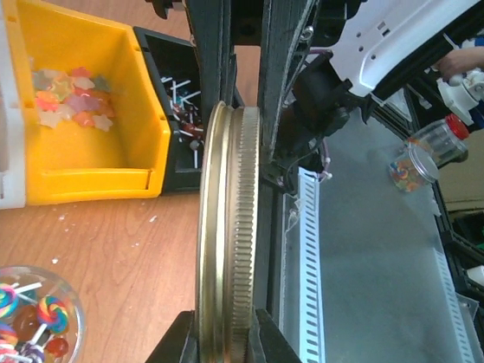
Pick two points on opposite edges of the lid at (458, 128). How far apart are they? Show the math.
True span ≈ 6.9 cm
Edge pixels: (446, 116), (467, 137)
Apparent span = sqrt((467 - 446)^2 + (137 - 116)^2) = 30 px
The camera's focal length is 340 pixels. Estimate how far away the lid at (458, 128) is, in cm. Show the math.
Distance from the camera = focal length * true span / apparent span = 340 * 6.9 / 30 = 78.2 cm
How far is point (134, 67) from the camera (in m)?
0.341
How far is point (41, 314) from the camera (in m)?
0.231
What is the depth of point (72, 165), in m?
0.332
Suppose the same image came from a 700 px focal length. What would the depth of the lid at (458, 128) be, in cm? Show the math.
Distance from the camera = focal length * true span / apparent span = 700 * 6.9 / 30 = 161.0 cm
